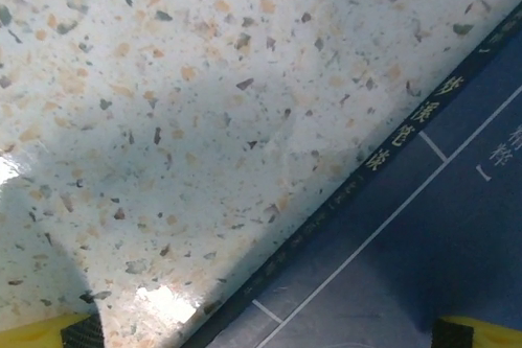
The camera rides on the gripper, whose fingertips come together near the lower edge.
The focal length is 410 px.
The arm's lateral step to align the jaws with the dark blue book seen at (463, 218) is 4.3 centimetres to the right.
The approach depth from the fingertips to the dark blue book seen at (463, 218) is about 0.9 centimetres.
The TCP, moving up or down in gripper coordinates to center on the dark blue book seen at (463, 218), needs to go 2.7 centimetres up.
